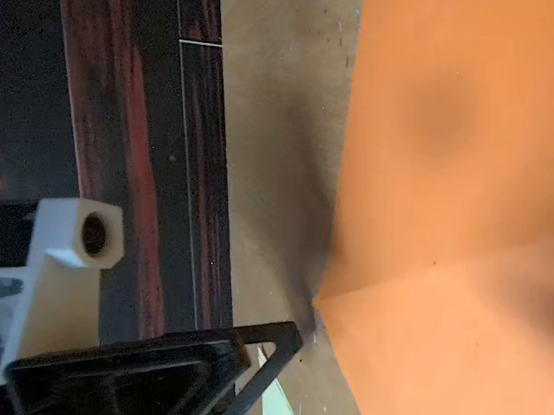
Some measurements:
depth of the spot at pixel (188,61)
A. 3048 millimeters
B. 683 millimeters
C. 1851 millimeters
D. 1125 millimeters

B

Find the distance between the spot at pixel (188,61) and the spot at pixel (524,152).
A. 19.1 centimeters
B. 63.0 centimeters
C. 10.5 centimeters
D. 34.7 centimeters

B

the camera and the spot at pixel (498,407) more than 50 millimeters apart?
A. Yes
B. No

A

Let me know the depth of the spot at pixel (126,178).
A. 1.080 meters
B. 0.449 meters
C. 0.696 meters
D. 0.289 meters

C

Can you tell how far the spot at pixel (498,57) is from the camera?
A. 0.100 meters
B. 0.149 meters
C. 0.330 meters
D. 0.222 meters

A

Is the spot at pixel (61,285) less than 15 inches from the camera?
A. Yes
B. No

A

